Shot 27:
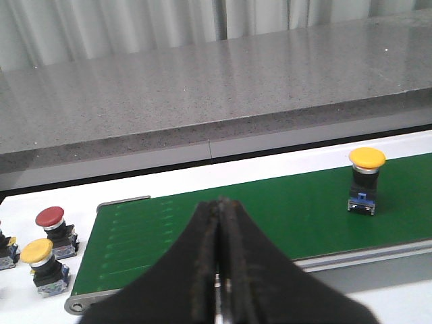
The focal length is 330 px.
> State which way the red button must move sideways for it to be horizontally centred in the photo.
right
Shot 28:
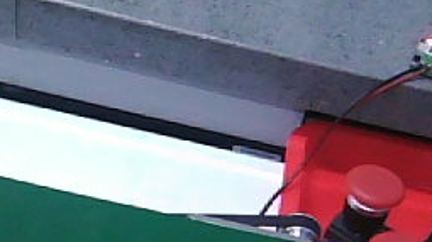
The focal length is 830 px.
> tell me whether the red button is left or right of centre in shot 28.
right
